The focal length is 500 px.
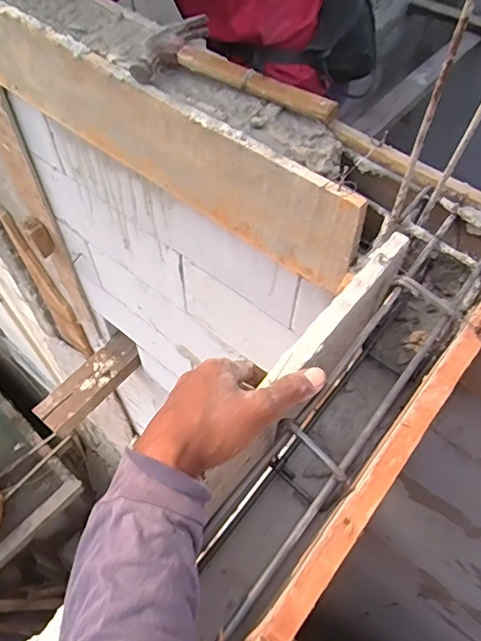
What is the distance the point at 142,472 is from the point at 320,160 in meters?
0.420

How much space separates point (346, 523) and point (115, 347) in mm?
1426

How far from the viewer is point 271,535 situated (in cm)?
50.3

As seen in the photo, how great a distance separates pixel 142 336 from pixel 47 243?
1.201 ft

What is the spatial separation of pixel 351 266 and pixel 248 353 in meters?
0.454

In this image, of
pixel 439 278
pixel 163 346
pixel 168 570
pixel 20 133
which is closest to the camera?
pixel 168 570

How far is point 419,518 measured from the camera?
1.028 meters

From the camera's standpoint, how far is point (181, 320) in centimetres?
118.4

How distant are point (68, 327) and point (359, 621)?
174.4cm

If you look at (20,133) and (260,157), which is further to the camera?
(20,133)

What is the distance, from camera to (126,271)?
3.992 feet

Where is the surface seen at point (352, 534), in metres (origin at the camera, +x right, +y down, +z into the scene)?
(0.079, 0.153, 0.353)

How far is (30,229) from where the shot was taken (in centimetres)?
132.6

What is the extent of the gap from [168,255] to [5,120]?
457 mm

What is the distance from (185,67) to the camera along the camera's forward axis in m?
0.674

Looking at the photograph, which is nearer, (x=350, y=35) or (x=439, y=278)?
(x=439, y=278)

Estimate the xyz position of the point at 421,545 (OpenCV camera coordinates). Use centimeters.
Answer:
(40.5, 50.5, 111.3)

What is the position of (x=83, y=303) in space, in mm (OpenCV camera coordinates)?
(-512, -56, 1633)

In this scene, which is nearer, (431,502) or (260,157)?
(260,157)

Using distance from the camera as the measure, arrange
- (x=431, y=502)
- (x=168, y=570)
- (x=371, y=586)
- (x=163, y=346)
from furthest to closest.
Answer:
(x=371, y=586)
(x=163, y=346)
(x=431, y=502)
(x=168, y=570)

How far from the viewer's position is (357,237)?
59.9 centimetres

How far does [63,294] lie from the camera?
1.706m

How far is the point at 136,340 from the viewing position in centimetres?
153.7
